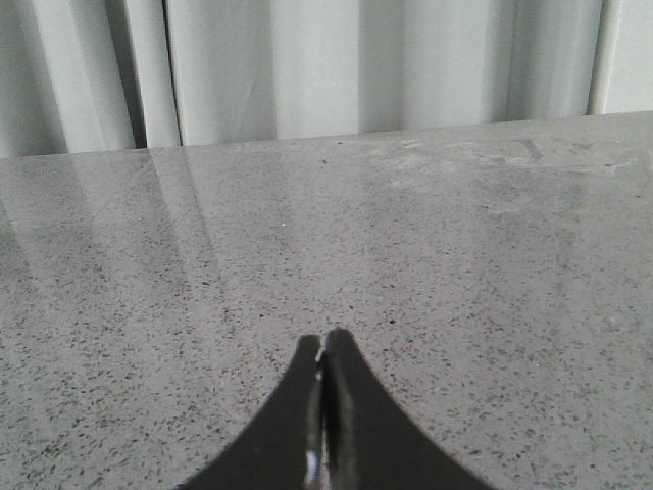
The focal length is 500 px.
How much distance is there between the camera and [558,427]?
0.205 m

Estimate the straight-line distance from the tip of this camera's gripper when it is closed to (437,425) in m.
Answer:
0.114

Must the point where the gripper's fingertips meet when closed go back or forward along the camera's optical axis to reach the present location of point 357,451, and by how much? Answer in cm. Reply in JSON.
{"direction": "back", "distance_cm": 4.8}

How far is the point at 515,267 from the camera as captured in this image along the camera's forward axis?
32.0 centimetres

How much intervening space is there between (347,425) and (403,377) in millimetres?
168

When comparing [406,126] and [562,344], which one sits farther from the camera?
[406,126]

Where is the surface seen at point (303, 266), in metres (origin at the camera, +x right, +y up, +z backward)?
(-0.013, -0.023, -0.339)

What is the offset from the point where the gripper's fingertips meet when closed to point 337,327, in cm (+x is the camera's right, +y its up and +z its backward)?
(0.5, -2.0, -15.9)

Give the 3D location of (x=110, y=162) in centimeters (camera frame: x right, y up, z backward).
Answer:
(-25.2, 8.3, -59.9)

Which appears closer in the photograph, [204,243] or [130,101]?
[204,243]

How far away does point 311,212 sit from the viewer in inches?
16.74

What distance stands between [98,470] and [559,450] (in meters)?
0.180

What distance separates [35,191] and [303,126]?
31.8cm

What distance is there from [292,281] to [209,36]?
39.9 cm

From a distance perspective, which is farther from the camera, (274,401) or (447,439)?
(447,439)

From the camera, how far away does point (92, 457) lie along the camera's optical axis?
20.7 cm

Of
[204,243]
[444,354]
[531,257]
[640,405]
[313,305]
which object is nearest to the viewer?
[640,405]

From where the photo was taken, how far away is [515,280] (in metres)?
0.306

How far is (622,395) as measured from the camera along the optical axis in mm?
218

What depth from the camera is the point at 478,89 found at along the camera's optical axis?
25.10 inches

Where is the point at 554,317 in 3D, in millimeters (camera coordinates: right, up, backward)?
(123, -45, -270)

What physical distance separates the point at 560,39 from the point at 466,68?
11.6 cm

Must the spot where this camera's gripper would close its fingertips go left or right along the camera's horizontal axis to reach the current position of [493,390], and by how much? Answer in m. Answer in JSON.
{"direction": "right", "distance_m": 0.073}

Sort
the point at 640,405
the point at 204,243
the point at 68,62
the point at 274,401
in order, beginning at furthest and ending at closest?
the point at 68,62 → the point at 204,243 → the point at 640,405 → the point at 274,401

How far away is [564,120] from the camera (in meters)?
0.636

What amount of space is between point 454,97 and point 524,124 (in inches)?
3.67

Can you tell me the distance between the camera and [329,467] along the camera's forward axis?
0.097 metres
